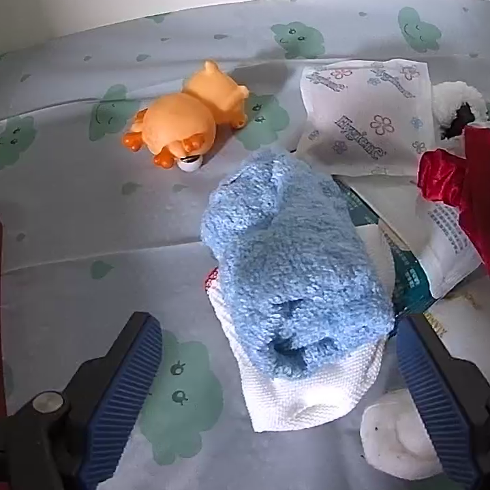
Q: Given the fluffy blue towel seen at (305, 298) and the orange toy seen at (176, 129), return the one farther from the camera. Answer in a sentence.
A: Measured from the camera, the farther of the fluffy blue towel seen at (305, 298) and the orange toy seen at (176, 129) is the orange toy.
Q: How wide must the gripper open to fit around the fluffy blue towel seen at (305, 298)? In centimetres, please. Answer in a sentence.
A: To fit around the fluffy blue towel seen at (305, 298), the fingers should spread 5.6 cm.
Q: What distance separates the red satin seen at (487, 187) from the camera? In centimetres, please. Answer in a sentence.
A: From where the picture was taken, the red satin seen at (487, 187) is about 16.7 cm away.
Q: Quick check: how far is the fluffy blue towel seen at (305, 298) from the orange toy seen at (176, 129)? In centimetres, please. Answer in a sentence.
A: The direct distance between the fluffy blue towel seen at (305, 298) and the orange toy seen at (176, 129) works out to 15.0 cm.
